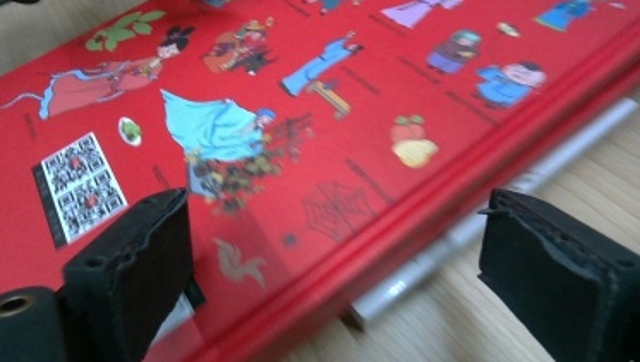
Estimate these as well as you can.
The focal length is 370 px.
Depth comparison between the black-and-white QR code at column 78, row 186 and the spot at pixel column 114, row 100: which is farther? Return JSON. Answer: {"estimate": "spot at pixel column 114, row 100"}
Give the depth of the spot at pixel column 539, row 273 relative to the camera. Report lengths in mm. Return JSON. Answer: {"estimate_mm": 72}
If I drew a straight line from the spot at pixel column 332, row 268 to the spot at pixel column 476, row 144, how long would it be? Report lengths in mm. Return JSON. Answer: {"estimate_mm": 61}
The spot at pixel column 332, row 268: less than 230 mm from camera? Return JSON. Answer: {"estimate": true}
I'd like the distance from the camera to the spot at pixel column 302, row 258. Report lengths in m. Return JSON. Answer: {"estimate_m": 0.108}
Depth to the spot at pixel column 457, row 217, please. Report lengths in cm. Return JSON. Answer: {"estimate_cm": 11.6}
